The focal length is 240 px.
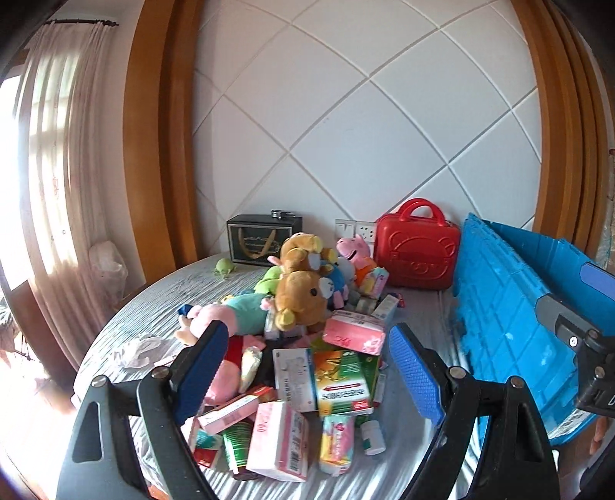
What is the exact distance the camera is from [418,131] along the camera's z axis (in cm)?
67.0

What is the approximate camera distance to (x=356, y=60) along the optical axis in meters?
0.61

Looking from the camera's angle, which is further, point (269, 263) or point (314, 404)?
point (269, 263)

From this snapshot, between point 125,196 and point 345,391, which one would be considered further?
point 125,196

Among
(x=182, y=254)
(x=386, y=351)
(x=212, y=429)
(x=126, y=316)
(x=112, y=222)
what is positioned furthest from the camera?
(x=112, y=222)

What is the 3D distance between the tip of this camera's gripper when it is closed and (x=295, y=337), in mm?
363

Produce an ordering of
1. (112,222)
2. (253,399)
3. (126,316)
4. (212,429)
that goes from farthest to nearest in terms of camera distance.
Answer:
(112,222)
(126,316)
(253,399)
(212,429)

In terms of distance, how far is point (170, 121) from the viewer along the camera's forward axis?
73.9cm

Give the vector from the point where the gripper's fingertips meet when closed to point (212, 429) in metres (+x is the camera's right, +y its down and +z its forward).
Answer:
(-0.140, 0.219, 0.134)

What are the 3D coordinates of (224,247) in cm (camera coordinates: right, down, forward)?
(-38.1, -5.7, 105.0)

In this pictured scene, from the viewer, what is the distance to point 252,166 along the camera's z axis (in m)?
0.87

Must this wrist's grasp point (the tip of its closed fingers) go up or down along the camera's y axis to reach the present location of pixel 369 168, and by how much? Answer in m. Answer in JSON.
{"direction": "up", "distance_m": 0.358}

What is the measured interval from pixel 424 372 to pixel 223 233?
1046 millimetres

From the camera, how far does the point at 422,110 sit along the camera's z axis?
0.63 meters

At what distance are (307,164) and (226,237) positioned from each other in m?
0.49

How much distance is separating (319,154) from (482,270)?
65.6cm

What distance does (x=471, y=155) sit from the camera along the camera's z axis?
642 mm

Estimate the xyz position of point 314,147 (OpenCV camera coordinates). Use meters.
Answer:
(0.030, -0.406, 0.787)

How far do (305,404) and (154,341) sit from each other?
1.341 feet

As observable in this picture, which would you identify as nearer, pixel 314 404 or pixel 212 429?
pixel 212 429

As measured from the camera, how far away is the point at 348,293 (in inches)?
22.86

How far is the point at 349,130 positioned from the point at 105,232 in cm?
158.7

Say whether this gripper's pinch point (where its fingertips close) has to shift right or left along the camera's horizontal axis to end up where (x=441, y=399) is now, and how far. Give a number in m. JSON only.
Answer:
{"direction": "right", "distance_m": 0.046}

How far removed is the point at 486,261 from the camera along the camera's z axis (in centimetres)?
36.7

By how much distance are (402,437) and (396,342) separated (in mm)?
353

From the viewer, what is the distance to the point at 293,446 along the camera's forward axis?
25.5cm

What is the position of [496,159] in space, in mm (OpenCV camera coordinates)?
(712, -377, 609)
